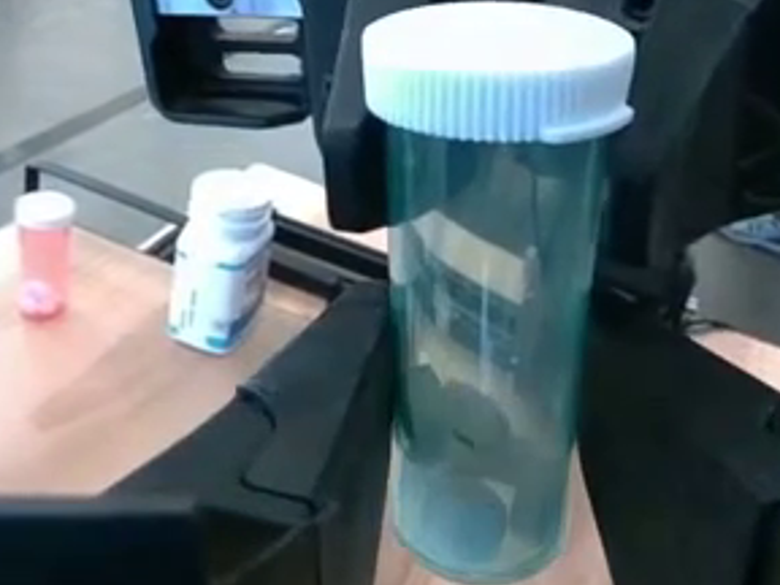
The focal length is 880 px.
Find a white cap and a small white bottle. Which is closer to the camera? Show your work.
White cap: at (483, 71), depth: about 8.0 cm
Small white bottle: at (226, 236), depth: about 42.1 cm
Depths: 8.0 < 42.1
Answer: white cap
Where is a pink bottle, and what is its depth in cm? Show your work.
Position in the image: (44, 209)
Edges: (44, 193), (44, 318)
Apparent size = 318 - 193 = 125 px
True size: about 6.5 cm
Depth = focal length * true size / apparent size = 880 * 6.5 / 125 = 45.8 cm
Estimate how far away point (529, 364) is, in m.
0.093
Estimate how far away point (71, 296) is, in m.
0.459
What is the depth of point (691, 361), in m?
0.082
